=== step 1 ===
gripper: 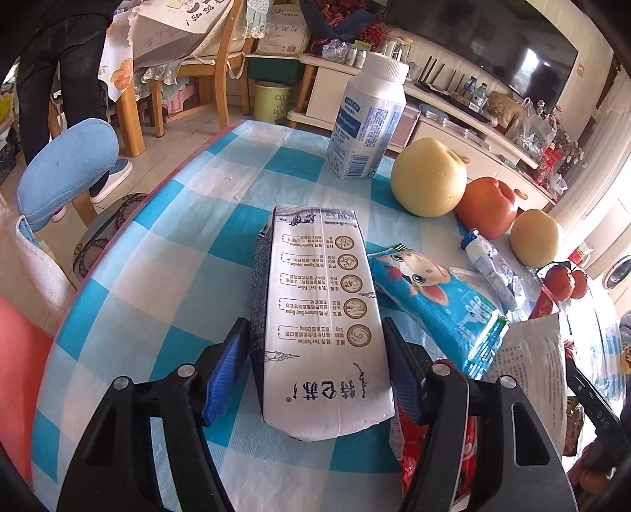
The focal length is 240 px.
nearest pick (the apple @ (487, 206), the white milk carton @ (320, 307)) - the white milk carton
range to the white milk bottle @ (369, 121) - 18.8 cm
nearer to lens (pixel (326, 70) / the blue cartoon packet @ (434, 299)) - the blue cartoon packet @ (434, 299)
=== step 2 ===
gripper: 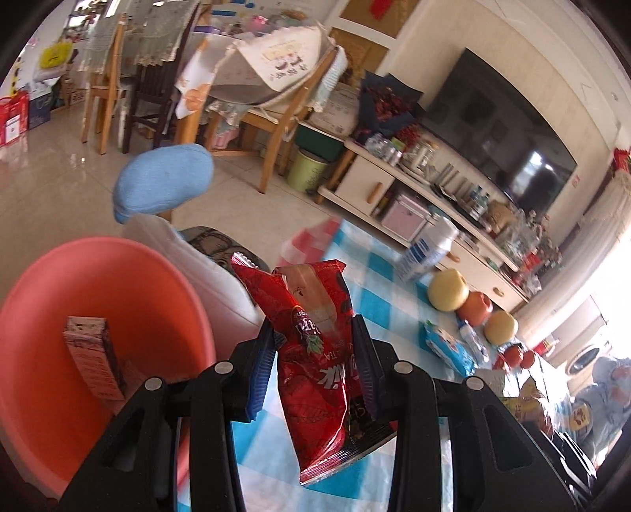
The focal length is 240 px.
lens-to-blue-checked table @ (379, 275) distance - 40.5 cm
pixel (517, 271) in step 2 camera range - 130.7 cm
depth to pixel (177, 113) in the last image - 82.2 cm
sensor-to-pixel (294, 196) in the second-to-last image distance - 21.1 cm
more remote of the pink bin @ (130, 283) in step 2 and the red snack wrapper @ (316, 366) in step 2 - the pink bin
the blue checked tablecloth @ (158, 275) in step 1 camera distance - 14.0 cm
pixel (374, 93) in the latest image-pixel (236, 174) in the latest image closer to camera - pixel (374, 93) in the latest image
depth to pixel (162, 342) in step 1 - 11.7 cm
